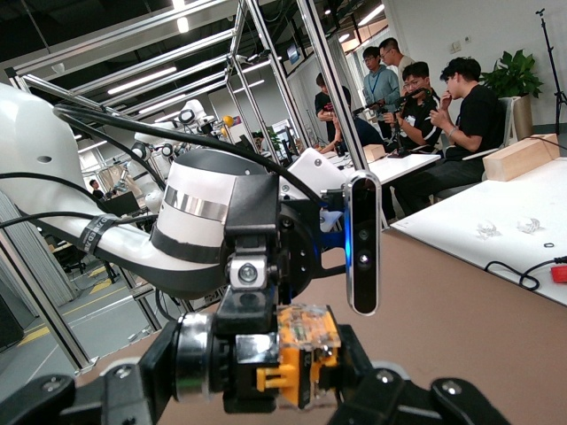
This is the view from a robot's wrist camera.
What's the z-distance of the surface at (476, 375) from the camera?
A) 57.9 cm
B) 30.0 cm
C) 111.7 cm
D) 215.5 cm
A) 57.9 cm
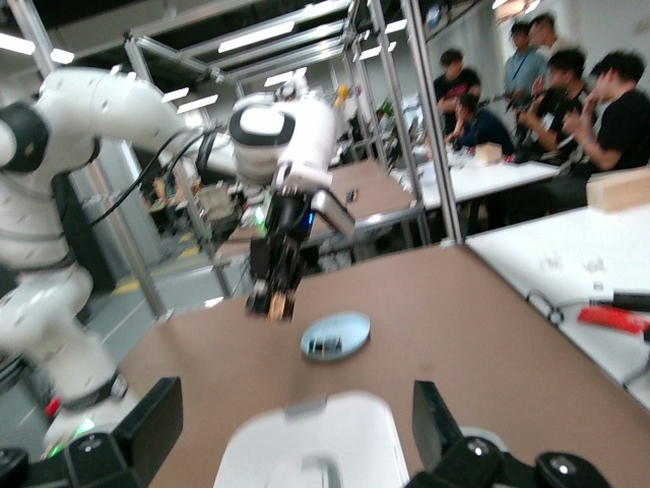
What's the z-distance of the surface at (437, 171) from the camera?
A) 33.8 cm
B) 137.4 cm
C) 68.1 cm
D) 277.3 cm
B) 137.4 cm
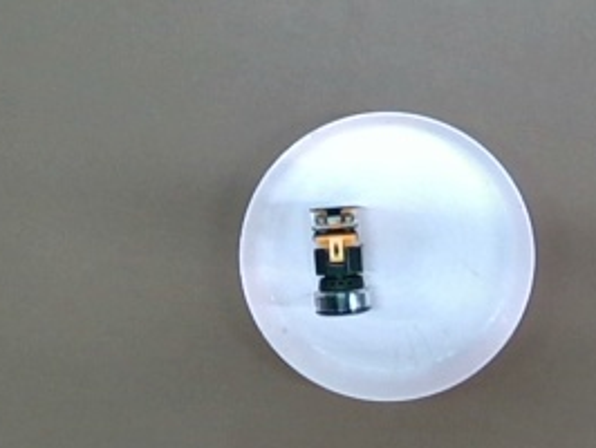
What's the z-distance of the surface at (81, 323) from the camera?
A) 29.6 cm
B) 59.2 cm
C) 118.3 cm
B) 59.2 cm
